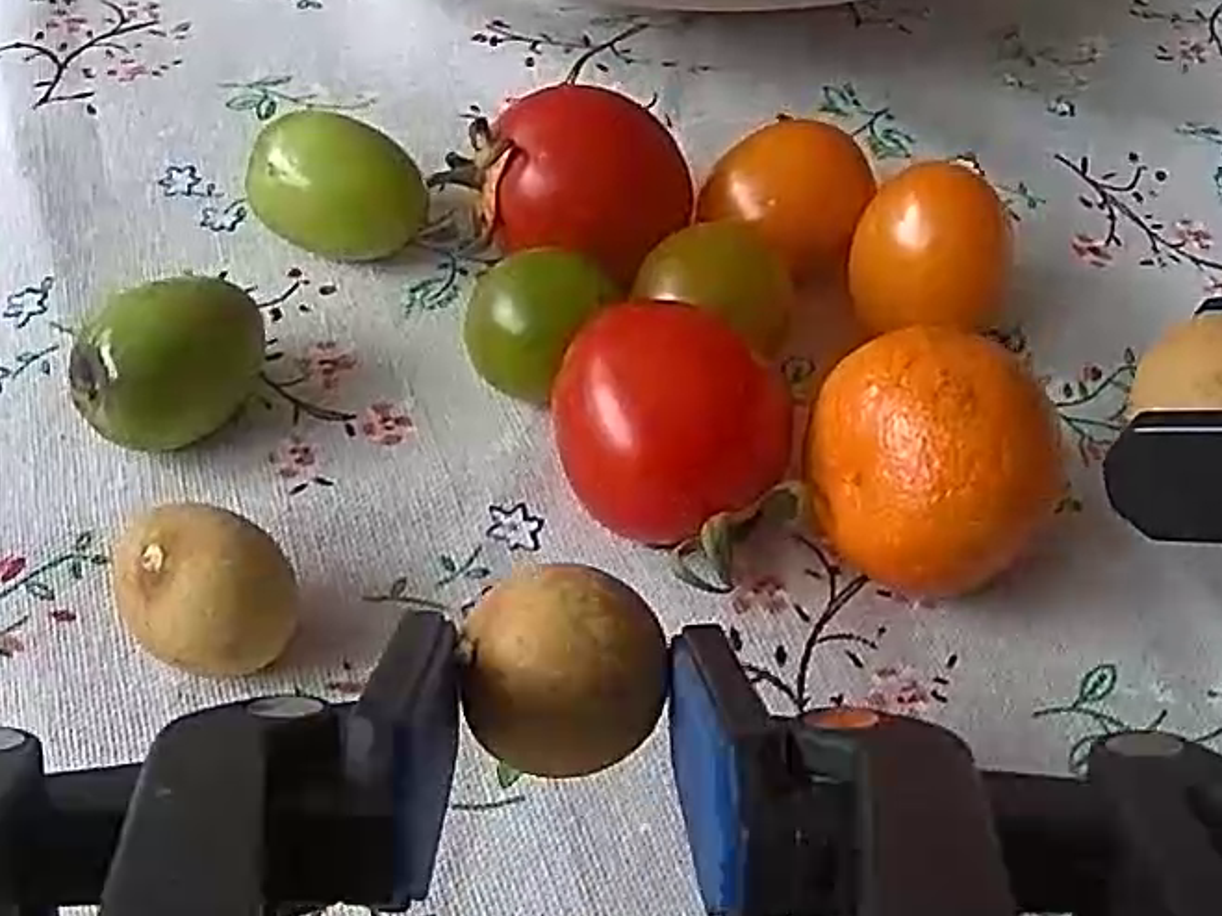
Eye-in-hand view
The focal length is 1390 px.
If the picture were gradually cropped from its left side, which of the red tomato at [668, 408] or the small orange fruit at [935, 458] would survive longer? the small orange fruit
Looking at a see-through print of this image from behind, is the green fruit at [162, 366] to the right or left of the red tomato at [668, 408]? right
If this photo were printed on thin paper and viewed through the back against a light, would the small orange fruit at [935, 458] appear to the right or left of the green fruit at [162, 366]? left
